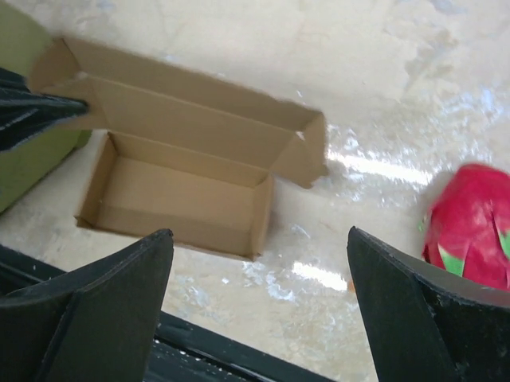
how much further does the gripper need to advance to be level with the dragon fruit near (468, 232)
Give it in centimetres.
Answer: 5.7 cm.
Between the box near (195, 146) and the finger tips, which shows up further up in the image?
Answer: The box near (195, 146).
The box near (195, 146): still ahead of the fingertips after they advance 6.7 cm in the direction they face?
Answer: Yes.
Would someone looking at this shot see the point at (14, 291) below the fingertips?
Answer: Yes.
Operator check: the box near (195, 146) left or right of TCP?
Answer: Left.
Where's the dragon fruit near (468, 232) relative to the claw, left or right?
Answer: Right.
